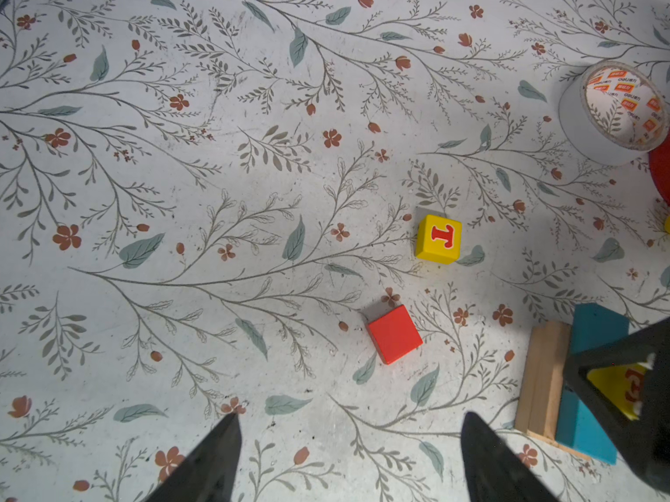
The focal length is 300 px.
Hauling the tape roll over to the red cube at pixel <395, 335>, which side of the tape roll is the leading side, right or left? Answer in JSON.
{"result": "left"}

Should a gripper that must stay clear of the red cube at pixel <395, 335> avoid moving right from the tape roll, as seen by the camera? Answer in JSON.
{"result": "no"}

